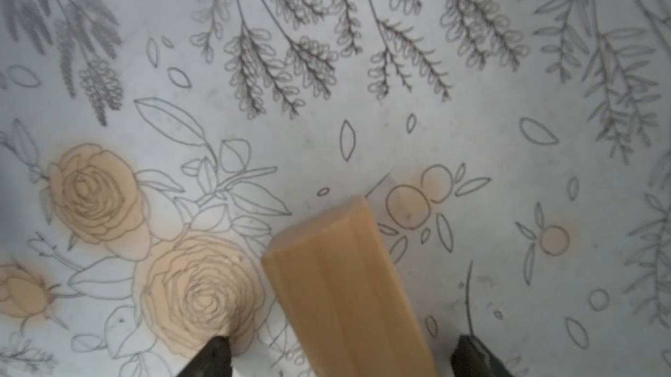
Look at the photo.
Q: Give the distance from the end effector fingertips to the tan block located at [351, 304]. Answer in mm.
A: 25 mm
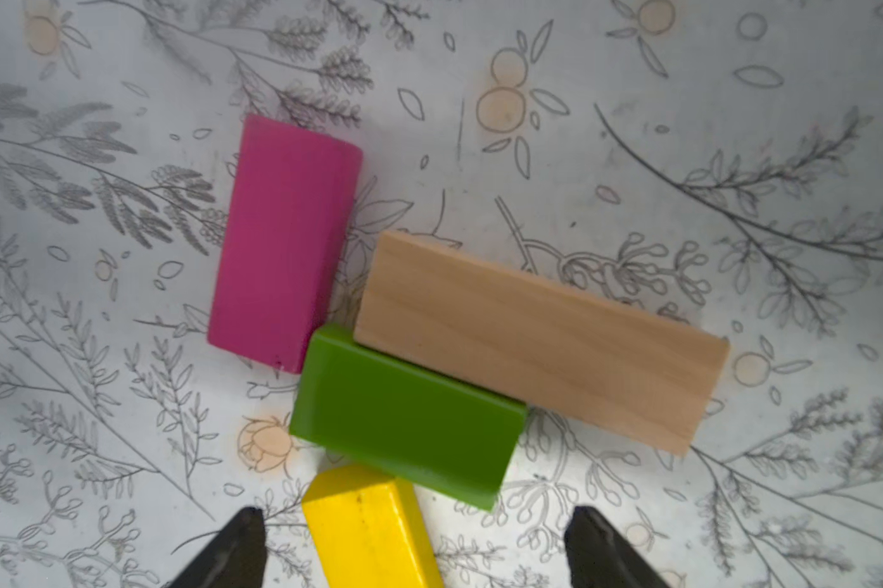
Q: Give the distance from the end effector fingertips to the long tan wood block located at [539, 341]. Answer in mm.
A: 50 mm
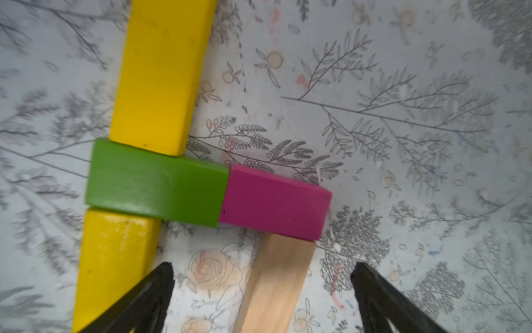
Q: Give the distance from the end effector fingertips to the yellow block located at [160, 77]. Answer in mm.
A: 99 mm
